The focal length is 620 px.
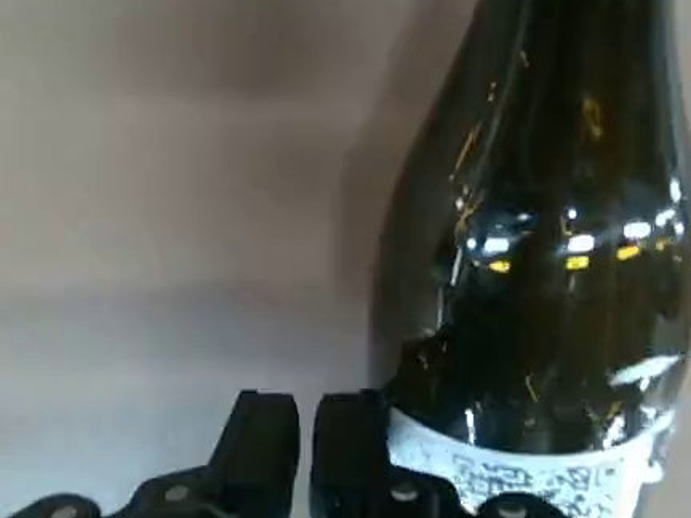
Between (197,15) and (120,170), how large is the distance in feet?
0.170

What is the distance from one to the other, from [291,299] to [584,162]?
4.35 inches

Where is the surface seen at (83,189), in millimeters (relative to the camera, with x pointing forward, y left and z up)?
(186, 79, 21)

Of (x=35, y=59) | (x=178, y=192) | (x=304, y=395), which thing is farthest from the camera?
(x=304, y=395)

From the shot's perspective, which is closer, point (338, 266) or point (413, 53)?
point (413, 53)

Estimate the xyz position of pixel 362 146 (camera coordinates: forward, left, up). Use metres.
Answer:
(0.189, -0.005, 0.035)

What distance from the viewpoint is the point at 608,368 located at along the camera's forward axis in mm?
141

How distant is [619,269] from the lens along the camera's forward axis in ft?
0.463

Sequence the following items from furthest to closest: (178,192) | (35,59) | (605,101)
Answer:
(178,192)
(35,59)
(605,101)

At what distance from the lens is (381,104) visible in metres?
0.184

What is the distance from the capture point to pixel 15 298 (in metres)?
0.202

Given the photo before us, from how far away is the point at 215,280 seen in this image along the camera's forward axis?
0.678 feet

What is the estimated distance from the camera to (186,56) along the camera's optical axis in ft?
0.561

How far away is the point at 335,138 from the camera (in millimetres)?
187

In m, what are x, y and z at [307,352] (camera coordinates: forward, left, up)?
(0.225, 0.013, -0.033)

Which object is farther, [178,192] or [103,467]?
[103,467]

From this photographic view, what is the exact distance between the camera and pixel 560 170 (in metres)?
0.138

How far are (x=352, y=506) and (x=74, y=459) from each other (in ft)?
0.560

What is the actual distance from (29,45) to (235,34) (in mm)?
56

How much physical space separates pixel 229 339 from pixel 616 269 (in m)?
0.131

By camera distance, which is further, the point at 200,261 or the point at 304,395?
the point at 304,395

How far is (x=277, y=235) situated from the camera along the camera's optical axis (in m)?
0.201

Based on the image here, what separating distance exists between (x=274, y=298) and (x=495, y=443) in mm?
95
